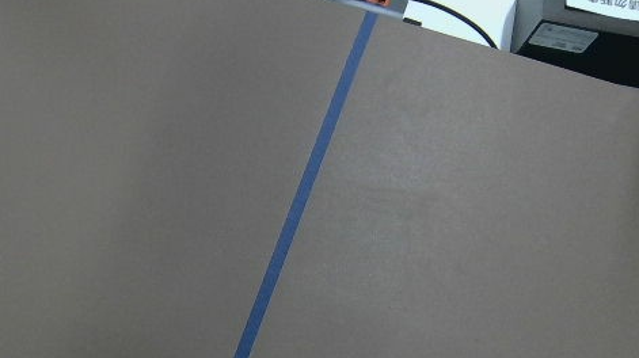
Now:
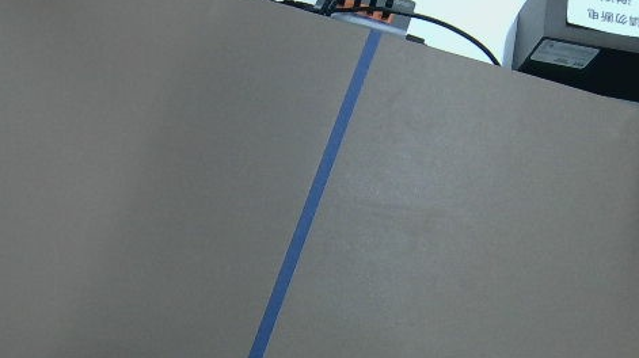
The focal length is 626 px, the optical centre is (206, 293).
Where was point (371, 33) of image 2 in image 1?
[366, 15]
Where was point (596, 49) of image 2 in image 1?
[595, 33]
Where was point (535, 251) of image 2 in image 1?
[530, 236]
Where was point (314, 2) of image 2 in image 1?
out of view
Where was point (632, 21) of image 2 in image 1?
[632, 4]
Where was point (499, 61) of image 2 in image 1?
[497, 44]
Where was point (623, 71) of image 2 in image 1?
[622, 55]
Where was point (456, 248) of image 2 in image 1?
[451, 233]
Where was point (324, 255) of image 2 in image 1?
[318, 239]
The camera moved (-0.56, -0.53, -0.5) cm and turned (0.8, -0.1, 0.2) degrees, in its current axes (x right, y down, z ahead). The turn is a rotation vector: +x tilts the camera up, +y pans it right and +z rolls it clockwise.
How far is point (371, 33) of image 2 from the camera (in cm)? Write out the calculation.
Match in image 1: (366, 15)
Lens distortion: small
With the camera's turn undone = (366, 15) rotated by (-0.8, 0.1, -0.2) degrees = (365, 25)
Parallax in y = 25 - 33 = -8 px, too small to triangulate
Depth by eye: about 52.4 cm
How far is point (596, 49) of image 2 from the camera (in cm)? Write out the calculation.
Match in image 1: (595, 33)
Lens distortion: small
With the camera's turn undone = (595, 33) rotated by (-0.8, 0.1, -0.2) degrees = (593, 42)
Parallax in y = 42 - 49 = -7 px, too small to triangulate
Depth by eye: about 55.7 cm
